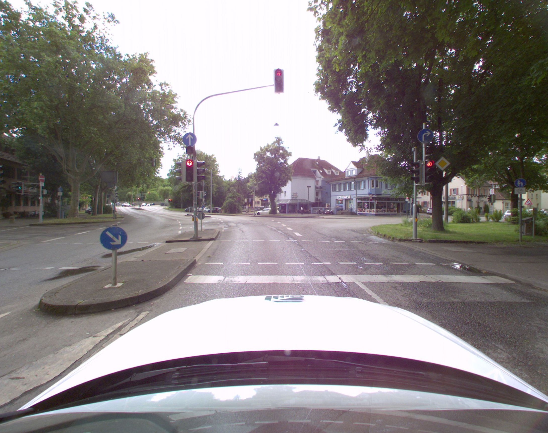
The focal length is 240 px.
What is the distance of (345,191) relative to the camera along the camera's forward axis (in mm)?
49671

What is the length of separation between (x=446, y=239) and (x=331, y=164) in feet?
189

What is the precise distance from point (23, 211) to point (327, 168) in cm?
5569

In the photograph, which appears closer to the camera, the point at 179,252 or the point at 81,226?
the point at 179,252

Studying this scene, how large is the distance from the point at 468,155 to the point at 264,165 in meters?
25.5

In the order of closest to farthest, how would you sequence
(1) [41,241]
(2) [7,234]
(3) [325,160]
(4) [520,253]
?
(4) [520,253]
(1) [41,241]
(2) [7,234]
(3) [325,160]

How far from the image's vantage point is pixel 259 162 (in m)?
35.1

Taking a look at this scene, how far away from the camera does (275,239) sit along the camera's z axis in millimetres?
10480

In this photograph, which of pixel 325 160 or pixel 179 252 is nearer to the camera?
pixel 179 252

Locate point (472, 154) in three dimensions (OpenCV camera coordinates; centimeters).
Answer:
(1167, -359, 1362)

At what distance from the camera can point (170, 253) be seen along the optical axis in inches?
308

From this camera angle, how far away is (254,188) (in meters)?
38.8

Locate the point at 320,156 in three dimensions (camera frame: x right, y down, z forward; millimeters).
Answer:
(13066, -16384, 65710)

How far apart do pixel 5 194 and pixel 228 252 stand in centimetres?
3366

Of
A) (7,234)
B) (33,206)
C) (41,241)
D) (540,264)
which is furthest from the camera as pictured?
(33,206)

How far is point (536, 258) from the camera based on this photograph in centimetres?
709

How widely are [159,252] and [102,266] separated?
66.2 inches

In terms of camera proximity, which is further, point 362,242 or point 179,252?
point 362,242

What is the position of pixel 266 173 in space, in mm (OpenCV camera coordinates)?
(-1153, -6441, 36473)

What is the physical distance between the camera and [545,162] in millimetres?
20206

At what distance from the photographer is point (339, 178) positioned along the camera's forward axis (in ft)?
168

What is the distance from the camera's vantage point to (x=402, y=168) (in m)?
14.1

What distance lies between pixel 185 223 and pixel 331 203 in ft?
127
